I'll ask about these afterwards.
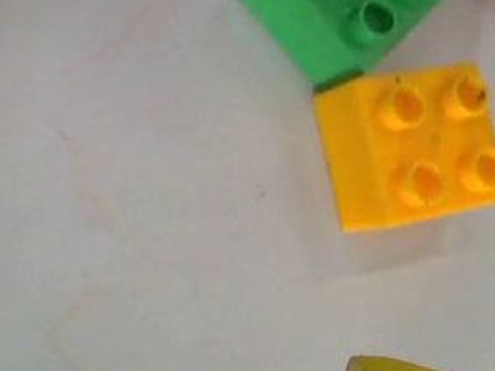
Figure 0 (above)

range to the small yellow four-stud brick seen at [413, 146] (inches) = 5.9
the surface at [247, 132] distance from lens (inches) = 6.1
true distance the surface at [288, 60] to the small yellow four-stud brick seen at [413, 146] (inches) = 1.4
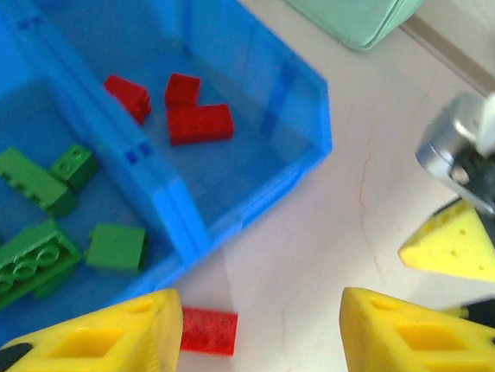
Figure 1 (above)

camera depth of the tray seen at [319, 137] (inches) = 11.5
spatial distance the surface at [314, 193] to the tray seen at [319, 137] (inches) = 3.0
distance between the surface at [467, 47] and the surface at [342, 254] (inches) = 17.2
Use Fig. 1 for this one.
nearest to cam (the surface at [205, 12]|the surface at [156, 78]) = surface at [205, 12]
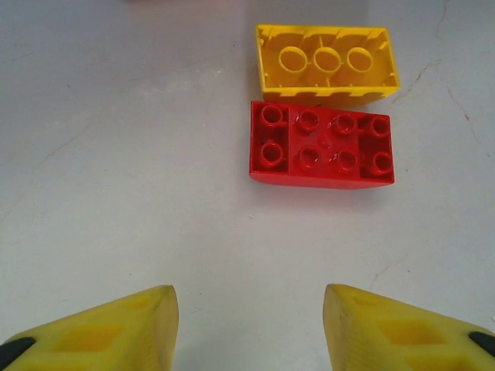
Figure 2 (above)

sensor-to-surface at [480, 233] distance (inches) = 6.5
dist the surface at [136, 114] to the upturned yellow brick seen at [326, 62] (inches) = 3.5
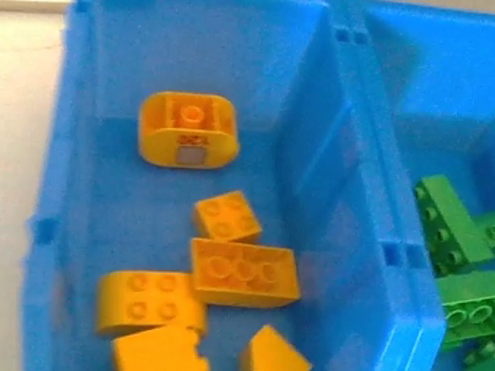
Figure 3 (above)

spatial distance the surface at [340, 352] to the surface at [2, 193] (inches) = 8.9
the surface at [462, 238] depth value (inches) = 13.6
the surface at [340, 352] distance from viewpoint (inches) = 10.0
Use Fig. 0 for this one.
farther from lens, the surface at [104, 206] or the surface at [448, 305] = surface at [448, 305]
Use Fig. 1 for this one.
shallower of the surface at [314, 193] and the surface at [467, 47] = surface at [314, 193]
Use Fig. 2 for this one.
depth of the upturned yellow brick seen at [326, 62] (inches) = 5.8
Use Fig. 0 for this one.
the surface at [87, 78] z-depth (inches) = 5.6
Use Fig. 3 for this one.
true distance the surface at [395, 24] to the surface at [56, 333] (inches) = 10.2
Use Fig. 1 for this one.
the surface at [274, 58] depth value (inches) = 11.0
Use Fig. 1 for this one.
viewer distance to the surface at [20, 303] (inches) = 10.3
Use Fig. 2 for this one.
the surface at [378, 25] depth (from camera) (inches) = 7.1
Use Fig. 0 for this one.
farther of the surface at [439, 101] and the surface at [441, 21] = surface at [441, 21]
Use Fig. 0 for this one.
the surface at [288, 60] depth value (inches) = 6.4
